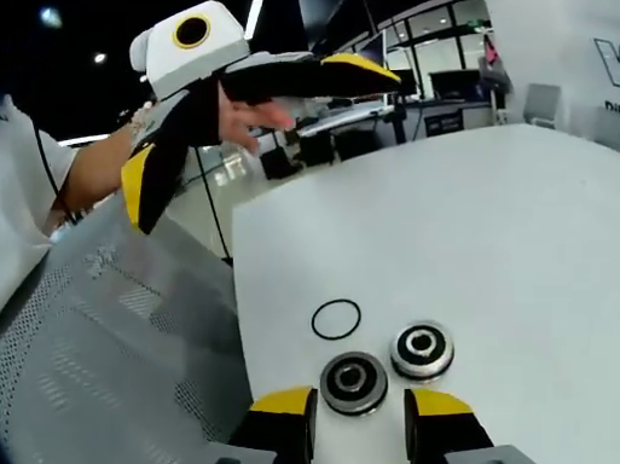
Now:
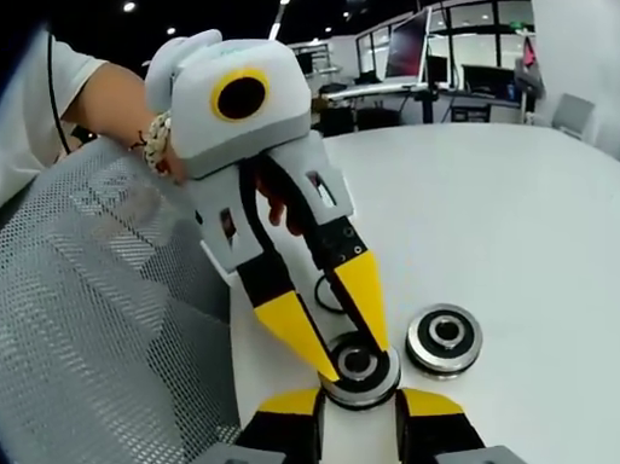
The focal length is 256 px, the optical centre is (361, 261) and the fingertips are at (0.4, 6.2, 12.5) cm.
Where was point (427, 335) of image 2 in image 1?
[404, 348]
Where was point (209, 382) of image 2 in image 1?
[232, 411]
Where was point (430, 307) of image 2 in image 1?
[407, 324]
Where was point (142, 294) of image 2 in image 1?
[161, 343]
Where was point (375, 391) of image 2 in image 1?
[366, 398]
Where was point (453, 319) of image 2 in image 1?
[426, 332]
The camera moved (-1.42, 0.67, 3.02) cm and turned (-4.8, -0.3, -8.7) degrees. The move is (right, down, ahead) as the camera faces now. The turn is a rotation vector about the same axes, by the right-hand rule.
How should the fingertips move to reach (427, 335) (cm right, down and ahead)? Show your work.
Same point in image 1: (404, 348)
Lens distortion: small
Without the rotation = (404, 348) rotated by (4.8, 0.3, 8.7) degrees = (393, 330)
Disparity in x = 393 − 427 = -34 px
Pixels from centre = 393 − 361 = 32 px
Depth = (focal length × move right − pixels from centre × move ahead) ÷ disparity = (256 × (-1.42) − 32 × 3.02) ÷ (-34) = (-363.52 − 96.64) ÷ (-34) = -460.16 ÷ (-34) = 13.5 cm
Right of the camera ≈ 3.7 cm
Down from the camera ≈ 4.1 cm
Offset = (right, down, depth) − fingertips = (3.7, 4.1, 13.5) − (0.4, 6.2, 12.5) = (3.3, -2.1, 1.0) cm
Between the fingers? no
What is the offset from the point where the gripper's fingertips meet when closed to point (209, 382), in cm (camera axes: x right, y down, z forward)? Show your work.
Same point in image 1: (232, 411)
Lens distortion: too large to triangulate
Depth ≈ 13.5 cm
Right of the camera ≈ -10.1 cm
Down from the camera ≈ 8.0 cm
Offset = (right, down, depth) − fingertips = (-10.1, 8.0, 13.5) − (0.4, 6.2, 12.5) = (-10.5, 1.8, 1.0) cm
Between the fingers? no
